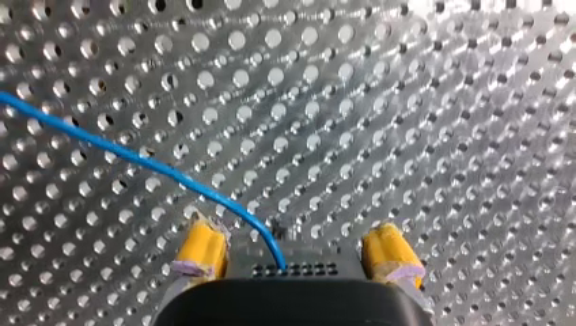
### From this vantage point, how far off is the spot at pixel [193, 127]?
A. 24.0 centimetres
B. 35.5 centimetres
A

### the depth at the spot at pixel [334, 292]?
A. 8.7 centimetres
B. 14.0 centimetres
A

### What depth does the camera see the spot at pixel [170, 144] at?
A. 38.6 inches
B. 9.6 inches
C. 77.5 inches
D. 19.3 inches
B

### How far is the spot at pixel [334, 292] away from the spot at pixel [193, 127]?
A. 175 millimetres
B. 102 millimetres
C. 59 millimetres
A

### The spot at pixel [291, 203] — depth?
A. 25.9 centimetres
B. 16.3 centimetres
A

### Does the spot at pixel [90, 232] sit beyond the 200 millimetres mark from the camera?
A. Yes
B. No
A

